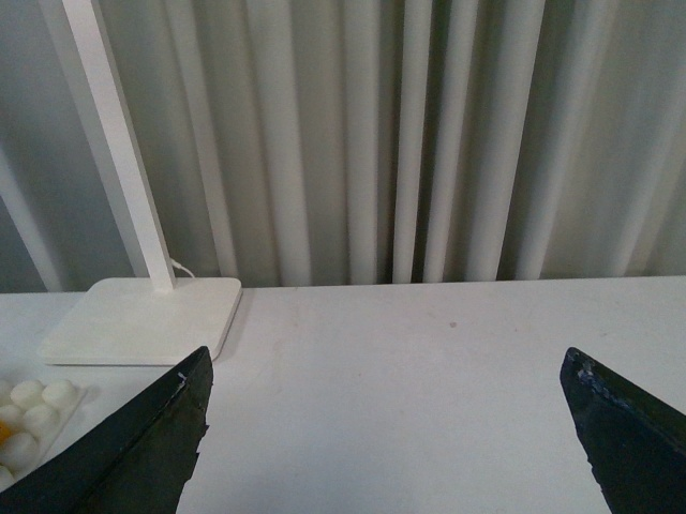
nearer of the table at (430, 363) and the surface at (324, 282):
table at (430, 363)
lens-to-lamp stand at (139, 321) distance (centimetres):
51
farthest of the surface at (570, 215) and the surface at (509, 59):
surface at (570, 215)
